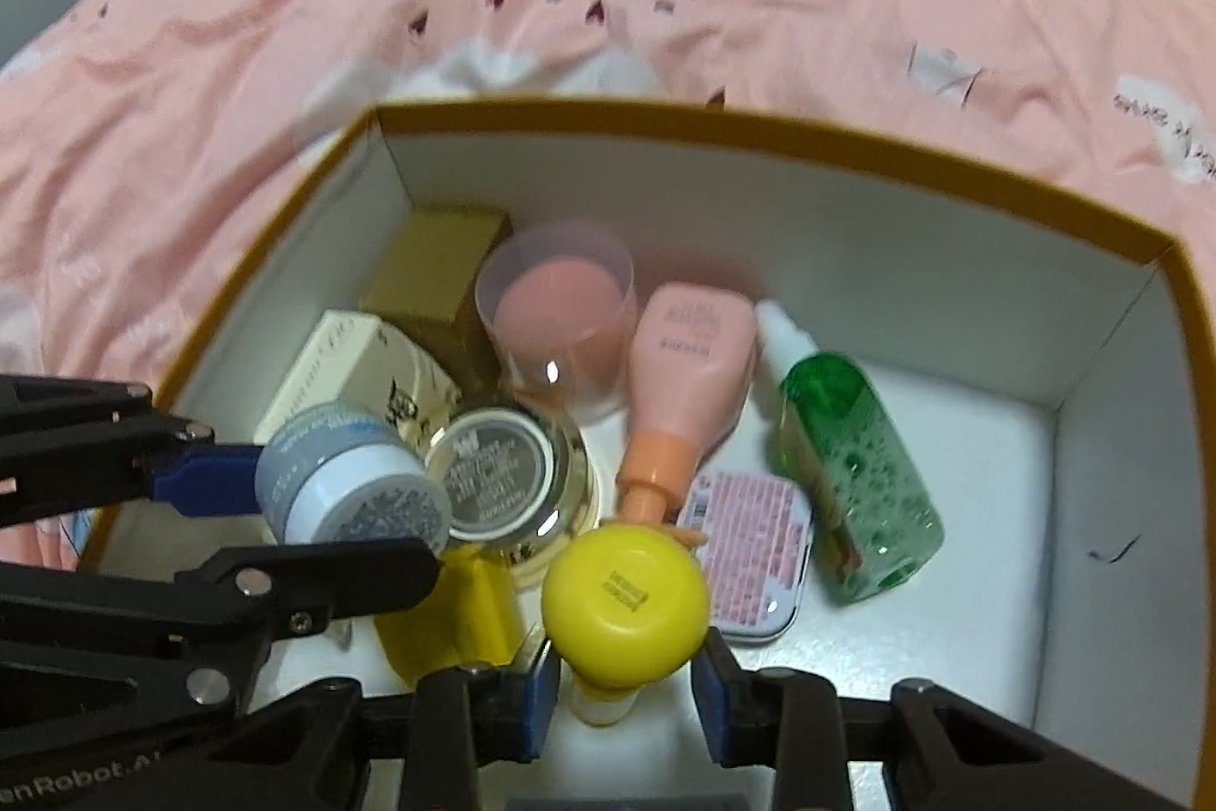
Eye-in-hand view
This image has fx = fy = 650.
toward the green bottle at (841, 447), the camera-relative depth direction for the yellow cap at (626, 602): farther
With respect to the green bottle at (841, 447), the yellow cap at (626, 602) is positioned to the left in the frame.
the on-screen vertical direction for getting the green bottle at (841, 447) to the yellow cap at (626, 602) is down
